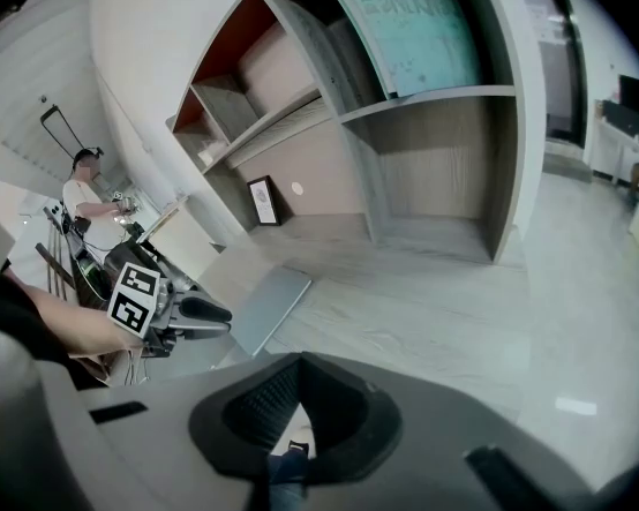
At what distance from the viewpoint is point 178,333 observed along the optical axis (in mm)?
204

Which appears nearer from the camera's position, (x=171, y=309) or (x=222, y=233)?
(x=171, y=309)

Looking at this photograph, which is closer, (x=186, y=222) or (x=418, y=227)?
(x=418, y=227)

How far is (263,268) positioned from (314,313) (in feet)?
0.863

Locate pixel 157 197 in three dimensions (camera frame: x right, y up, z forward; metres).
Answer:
(-2.671, 1.027, 2.151)

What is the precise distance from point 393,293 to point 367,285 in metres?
0.055

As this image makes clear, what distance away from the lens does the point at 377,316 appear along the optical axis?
0.936 feet

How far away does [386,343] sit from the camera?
9.71 inches

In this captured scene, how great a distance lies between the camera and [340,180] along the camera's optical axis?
1.584 feet

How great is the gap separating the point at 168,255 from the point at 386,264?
1287mm

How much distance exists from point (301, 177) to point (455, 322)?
0.548 meters

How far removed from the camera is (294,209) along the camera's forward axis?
689 millimetres

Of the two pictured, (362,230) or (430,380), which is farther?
(362,230)

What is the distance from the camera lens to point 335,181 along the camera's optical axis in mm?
496

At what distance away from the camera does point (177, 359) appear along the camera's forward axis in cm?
92.1

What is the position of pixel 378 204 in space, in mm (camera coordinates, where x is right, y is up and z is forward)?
(135, 116, 385)

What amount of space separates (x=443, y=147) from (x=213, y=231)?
1.841m

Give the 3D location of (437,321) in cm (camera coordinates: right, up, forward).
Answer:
(18.8, -10.0, 23.8)

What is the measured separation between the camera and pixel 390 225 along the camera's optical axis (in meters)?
0.438

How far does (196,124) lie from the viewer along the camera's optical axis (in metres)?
0.514

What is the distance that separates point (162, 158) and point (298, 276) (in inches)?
61.35

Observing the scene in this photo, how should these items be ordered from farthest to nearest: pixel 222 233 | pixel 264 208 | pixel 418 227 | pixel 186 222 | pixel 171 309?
pixel 222 233, pixel 186 222, pixel 264 208, pixel 418 227, pixel 171 309

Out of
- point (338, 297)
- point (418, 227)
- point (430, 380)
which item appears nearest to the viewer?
point (430, 380)
